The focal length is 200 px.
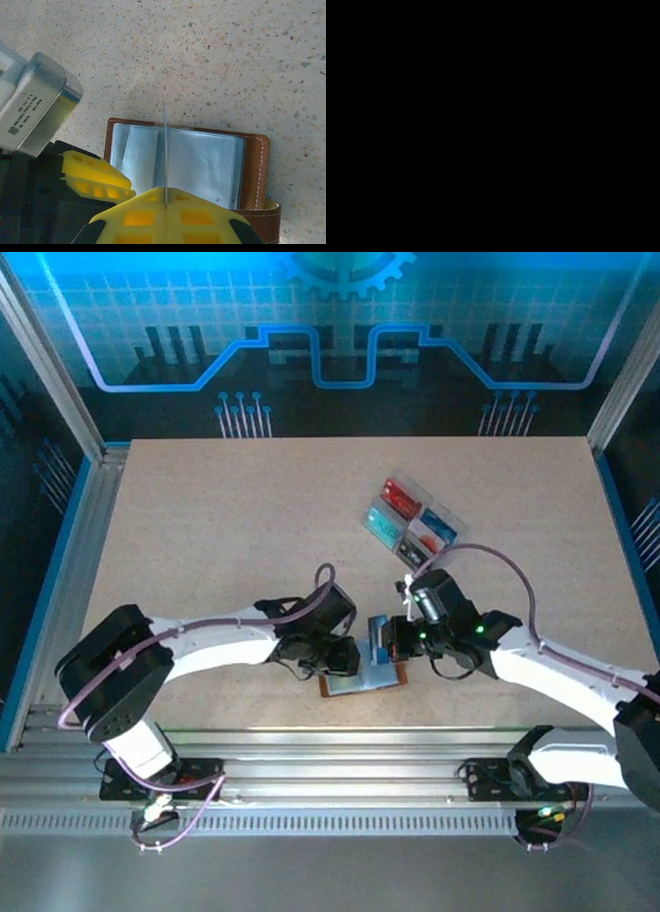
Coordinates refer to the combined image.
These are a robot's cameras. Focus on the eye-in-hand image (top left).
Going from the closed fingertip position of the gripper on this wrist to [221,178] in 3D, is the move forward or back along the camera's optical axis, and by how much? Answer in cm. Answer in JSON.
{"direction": "forward", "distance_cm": 5.4}

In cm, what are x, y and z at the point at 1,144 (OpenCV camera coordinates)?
(-7.3, 0.9, 8.9)

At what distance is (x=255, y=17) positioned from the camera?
15.0 cm

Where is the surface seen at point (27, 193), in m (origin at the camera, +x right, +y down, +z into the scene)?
(-0.072, 0.037, 0.104)

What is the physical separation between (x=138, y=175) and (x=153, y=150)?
0.094ft

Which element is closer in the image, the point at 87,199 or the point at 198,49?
the point at 87,199

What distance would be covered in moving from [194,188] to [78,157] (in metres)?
0.094

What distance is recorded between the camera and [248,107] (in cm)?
15.0

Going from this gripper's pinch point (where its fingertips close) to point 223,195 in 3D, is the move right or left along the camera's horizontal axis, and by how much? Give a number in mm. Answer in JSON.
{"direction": "right", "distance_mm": 42}

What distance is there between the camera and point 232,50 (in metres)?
0.158

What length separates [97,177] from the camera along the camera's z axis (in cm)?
15.5

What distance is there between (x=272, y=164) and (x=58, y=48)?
0.301 metres

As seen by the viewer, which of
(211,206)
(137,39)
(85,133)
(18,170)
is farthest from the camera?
(85,133)

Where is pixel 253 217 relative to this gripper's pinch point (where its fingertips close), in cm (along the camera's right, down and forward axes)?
(5.0, 2.0, 2.1)

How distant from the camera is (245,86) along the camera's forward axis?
0.499ft

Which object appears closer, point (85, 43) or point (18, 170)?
point (18, 170)

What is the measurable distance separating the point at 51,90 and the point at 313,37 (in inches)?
6.35

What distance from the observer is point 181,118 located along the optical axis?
178mm

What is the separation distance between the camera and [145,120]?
199 mm

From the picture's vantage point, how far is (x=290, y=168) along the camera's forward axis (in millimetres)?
135

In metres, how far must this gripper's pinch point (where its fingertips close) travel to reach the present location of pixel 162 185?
0.086

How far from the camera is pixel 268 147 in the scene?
5.47 inches

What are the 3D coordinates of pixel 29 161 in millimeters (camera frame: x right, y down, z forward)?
(-82, 23, 121)

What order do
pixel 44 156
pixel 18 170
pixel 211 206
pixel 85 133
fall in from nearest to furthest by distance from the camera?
pixel 211 206, pixel 18 170, pixel 44 156, pixel 85 133

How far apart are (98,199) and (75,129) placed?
0.511 feet

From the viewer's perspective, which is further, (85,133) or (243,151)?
(85,133)

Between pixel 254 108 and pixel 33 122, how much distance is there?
140 millimetres
